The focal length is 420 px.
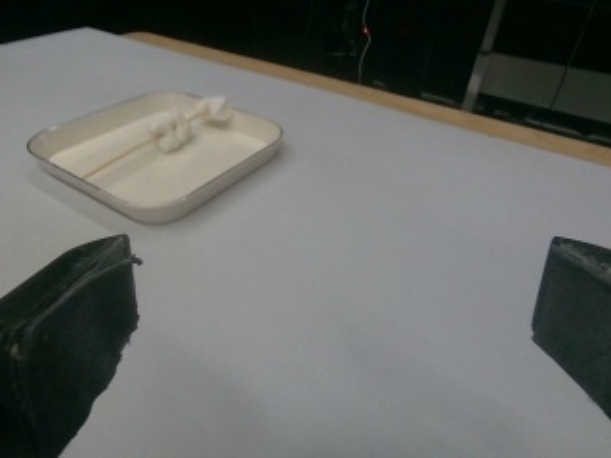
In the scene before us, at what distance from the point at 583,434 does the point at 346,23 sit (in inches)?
72.42

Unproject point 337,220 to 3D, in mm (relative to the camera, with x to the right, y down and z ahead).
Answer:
(21, -6, 275)

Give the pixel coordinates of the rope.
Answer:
(170, 130)

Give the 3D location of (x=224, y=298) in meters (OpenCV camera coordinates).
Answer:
(-0.043, 0.037, 0.217)

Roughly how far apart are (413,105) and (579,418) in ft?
1.203

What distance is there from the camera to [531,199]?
310mm

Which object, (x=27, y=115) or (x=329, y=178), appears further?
(x=27, y=115)

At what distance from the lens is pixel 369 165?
33.5 centimetres

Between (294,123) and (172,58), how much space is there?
0.767 ft

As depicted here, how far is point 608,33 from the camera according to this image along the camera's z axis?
136.9cm

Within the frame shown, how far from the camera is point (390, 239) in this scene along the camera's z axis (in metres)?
0.263

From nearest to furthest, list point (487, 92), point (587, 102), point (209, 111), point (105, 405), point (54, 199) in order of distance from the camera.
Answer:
1. point (105, 405)
2. point (54, 199)
3. point (209, 111)
4. point (587, 102)
5. point (487, 92)

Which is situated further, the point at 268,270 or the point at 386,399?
the point at 268,270

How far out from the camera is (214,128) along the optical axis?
0.366 m

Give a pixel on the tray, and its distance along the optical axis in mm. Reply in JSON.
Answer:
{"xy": [126, 203], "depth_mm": 248}

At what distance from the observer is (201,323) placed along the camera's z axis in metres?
0.203

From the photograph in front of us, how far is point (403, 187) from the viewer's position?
1.024 ft

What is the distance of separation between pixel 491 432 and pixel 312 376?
7.6 cm

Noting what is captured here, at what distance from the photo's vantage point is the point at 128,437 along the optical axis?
15.8 cm
